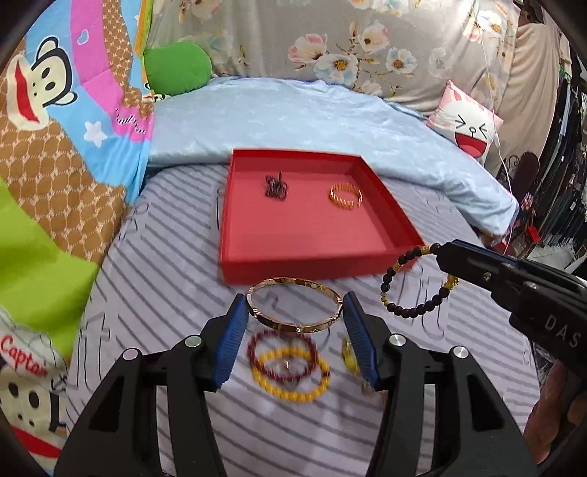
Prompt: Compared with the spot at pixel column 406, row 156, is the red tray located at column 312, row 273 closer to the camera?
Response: Yes

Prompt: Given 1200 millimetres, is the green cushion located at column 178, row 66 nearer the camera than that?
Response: Yes

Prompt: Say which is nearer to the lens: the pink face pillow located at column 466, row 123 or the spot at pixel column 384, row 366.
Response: The spot at pixel column 384, row 366, by the look of it.

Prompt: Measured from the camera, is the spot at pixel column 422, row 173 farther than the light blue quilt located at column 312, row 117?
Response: No

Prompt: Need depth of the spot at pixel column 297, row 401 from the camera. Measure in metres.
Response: 0.163 metres from the camera.

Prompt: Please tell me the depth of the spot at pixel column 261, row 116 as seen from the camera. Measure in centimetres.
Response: I'd say 52.4 centimetres.

